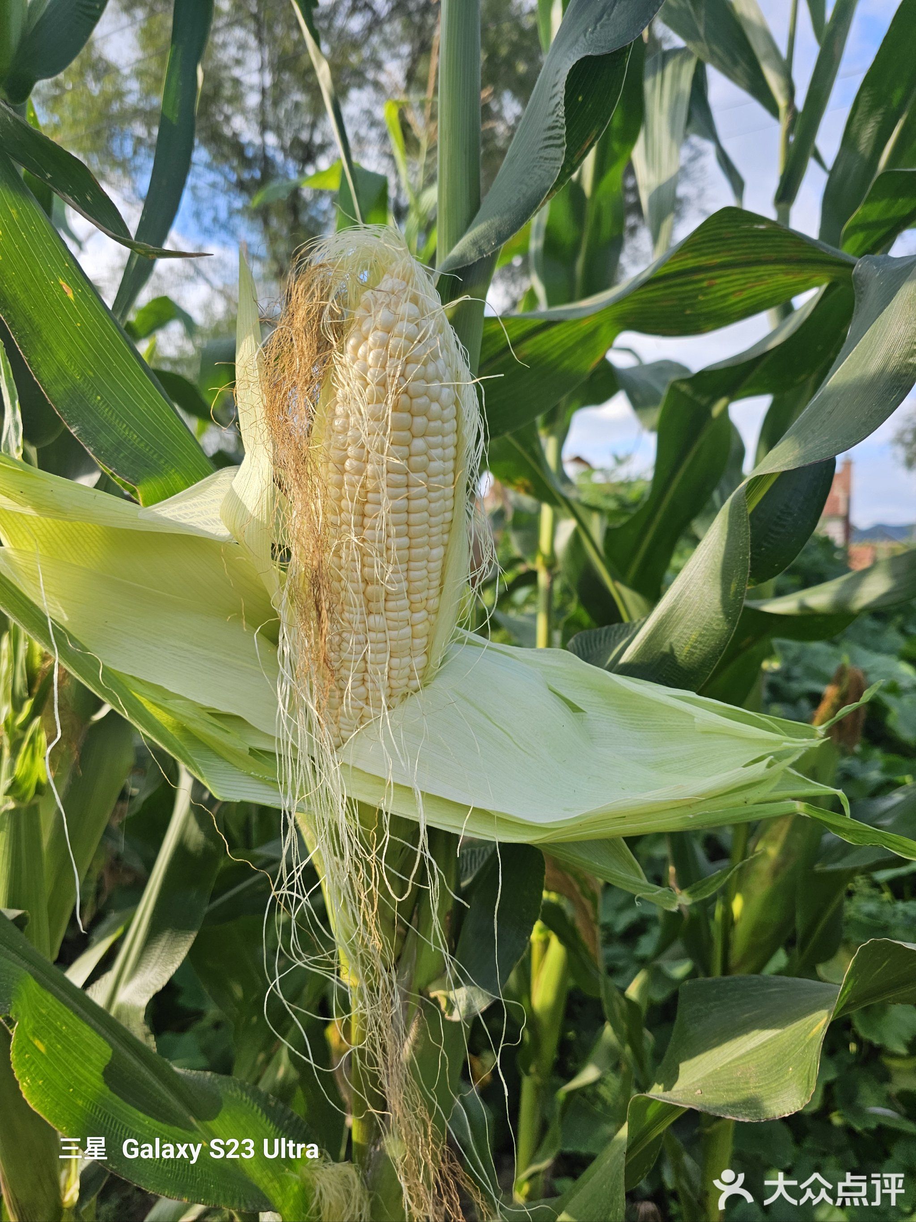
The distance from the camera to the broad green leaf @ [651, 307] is 65.2 centimeters.
